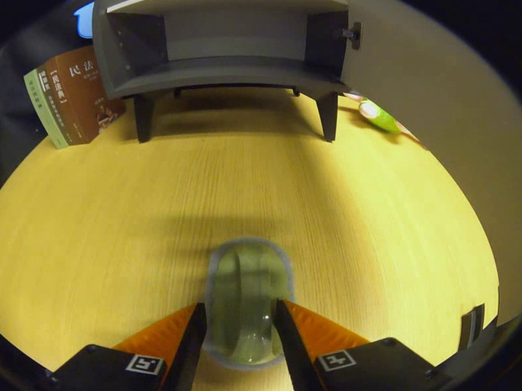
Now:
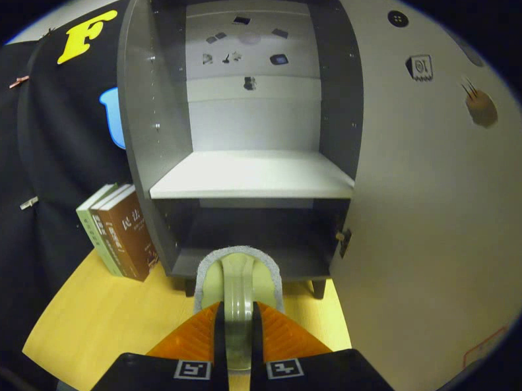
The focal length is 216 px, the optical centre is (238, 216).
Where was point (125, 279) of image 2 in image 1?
[70, 148]
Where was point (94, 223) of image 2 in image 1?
[38, 82]
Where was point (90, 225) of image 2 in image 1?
[34, 86]
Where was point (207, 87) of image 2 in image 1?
out of view
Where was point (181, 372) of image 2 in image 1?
on the gripper
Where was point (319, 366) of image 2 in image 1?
on the gripper
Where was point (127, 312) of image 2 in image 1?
[63, 179]
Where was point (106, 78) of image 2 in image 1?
out of view
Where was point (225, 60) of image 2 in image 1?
out of view
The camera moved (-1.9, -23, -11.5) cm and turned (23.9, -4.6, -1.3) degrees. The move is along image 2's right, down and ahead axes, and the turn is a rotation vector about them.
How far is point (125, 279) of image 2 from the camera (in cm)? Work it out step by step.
Match in image 1: (70, 148)
Lens distortion: too large to triangulate
Depth ≈ 54.6 cm
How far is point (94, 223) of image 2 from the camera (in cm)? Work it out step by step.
Match in image 1: (38, 82)
Lens distortion: too large to triangulate
Depth ≈ 45.0 cm
